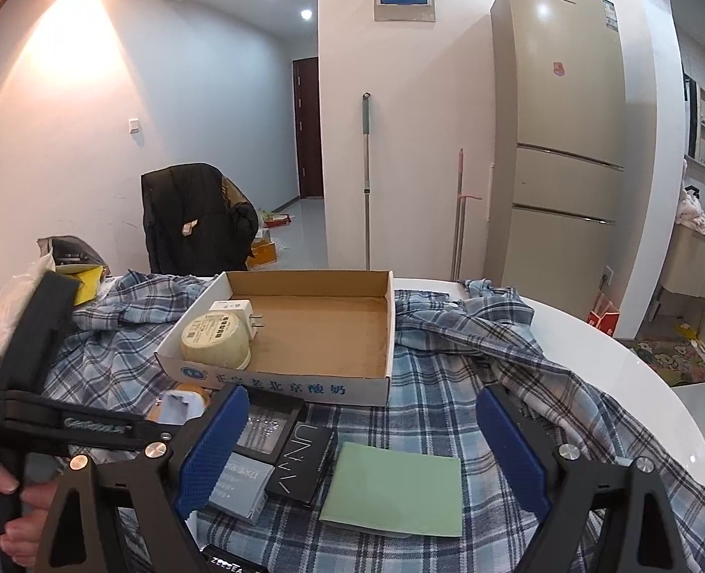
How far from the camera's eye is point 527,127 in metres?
0.922

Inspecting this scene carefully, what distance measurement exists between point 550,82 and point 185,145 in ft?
8.119

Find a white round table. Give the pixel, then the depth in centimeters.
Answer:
(612, 368), 27.0 centimeters

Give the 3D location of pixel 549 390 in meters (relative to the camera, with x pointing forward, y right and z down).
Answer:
(0.220, 0.172, 0.089)

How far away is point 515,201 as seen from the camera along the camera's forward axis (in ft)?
3.529

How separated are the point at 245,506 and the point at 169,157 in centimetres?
247.4

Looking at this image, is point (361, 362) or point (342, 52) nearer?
point (361, 362)

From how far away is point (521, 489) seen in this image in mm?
64

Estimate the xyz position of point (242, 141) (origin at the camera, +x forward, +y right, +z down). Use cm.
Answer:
(287.0, -116.1, -153.8)

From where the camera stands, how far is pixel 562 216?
1.035m

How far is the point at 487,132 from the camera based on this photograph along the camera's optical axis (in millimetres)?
1362

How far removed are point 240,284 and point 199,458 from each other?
1.244 ft

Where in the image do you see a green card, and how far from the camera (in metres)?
(394, 491), 0.180 metres

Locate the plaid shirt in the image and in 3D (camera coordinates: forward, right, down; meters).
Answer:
[462,368], at (0.296, 0.113, 0.083)

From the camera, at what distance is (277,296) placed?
42.7 centimetres

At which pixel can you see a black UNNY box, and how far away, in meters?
[300,461], 0.195 meters

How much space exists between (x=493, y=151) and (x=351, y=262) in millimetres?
1059

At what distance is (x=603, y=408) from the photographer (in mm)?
176

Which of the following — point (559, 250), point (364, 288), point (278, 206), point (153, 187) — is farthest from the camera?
point (278, 206)

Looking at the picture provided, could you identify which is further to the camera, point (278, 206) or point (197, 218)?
point (278, 206)

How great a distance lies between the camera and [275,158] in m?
3.665

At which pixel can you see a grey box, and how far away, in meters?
(240, 483), 0.171 meters
